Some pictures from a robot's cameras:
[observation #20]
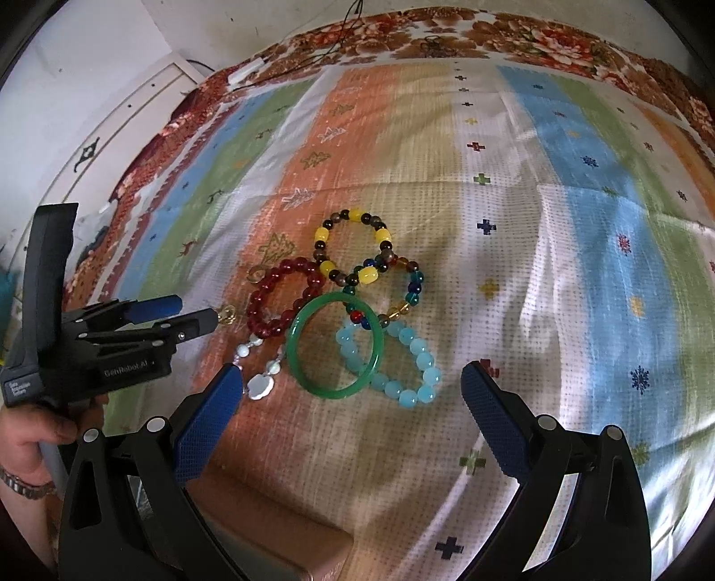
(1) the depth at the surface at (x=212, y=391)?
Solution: roughly 8.5 cm
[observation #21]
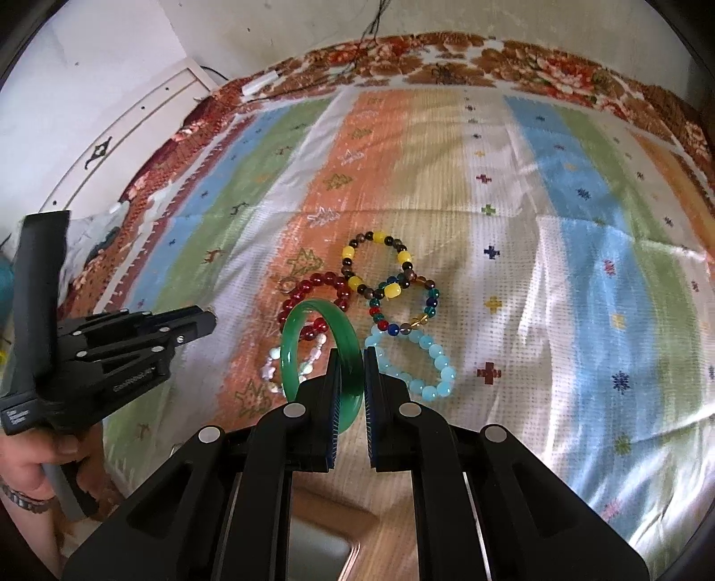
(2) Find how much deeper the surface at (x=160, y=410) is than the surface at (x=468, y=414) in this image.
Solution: roughly 4.9 cm
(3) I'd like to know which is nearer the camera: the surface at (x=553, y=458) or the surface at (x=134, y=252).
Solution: the surface at (x=553, y=458)
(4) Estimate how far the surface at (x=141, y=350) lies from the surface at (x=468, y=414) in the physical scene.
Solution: roughly 21.7 cm
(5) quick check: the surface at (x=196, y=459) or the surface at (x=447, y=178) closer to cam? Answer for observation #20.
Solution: the surface at (x=196, y=459)
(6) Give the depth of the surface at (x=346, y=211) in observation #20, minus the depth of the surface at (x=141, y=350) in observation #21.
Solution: 12.8 cm
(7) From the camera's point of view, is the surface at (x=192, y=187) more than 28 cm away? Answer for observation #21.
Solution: yes
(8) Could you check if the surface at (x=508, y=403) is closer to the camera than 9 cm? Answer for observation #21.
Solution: no
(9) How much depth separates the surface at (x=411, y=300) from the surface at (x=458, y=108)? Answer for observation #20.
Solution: roughly 10.2 cm
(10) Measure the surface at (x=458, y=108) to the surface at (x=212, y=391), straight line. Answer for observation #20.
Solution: roughly 39.5 cm
